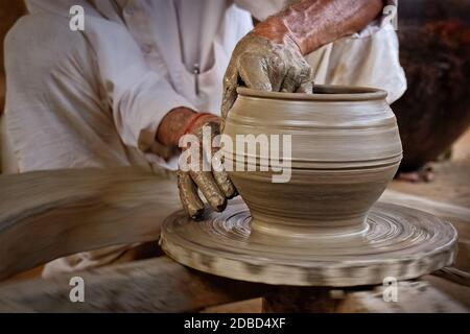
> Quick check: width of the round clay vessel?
0.24 meters
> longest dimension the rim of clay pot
0.21 meters
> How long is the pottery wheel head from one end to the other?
0.39 meters
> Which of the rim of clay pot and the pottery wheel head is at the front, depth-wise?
the pottery wheel head
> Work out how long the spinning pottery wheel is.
0.39 meters
